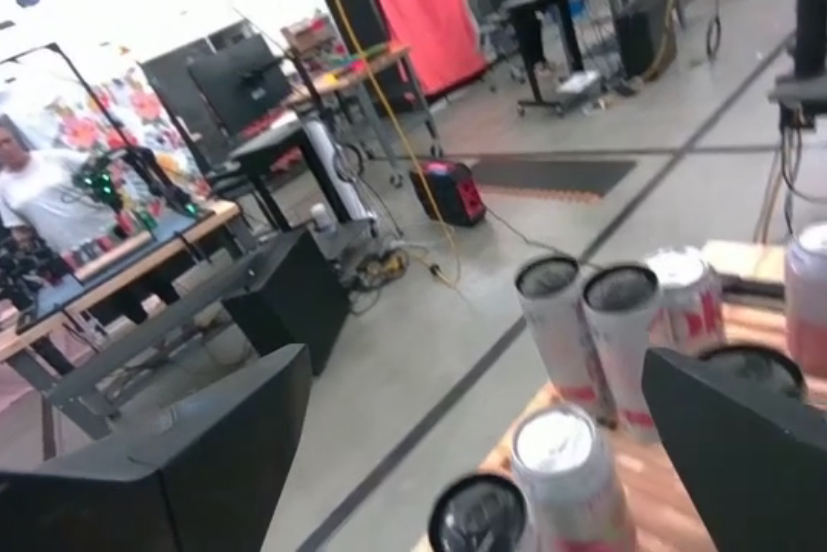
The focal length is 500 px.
Where should a robot be, left or right of the white can @ 621,292, to push it away from the side edge of the picture it's nearest? Right.
Does dragging the white can @ 621,292 rightward take it away from the middle of the image? Yes.
